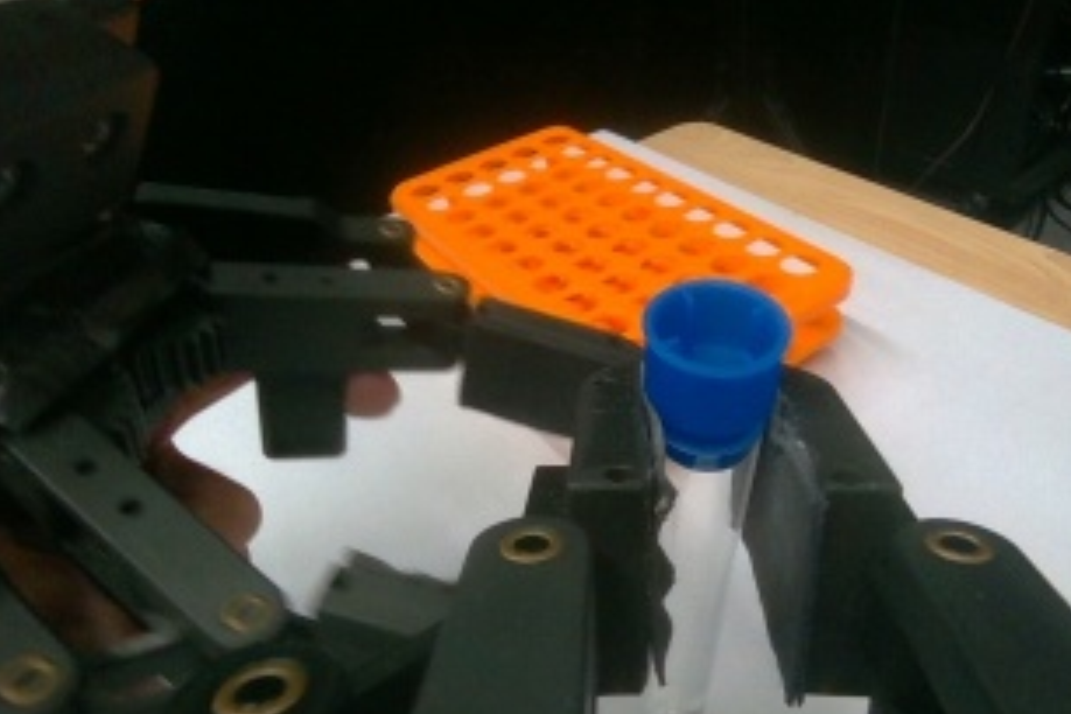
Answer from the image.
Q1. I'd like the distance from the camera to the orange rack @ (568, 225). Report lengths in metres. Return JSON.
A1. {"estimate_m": 0.382}

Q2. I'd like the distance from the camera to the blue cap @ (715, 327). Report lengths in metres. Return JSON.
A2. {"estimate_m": 0.086}

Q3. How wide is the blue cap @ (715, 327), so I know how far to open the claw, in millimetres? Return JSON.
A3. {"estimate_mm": 14}

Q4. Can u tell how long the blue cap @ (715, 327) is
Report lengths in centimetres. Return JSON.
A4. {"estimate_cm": 2.1}

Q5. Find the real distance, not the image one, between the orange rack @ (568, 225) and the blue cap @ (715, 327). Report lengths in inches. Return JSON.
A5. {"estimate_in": 12.1}

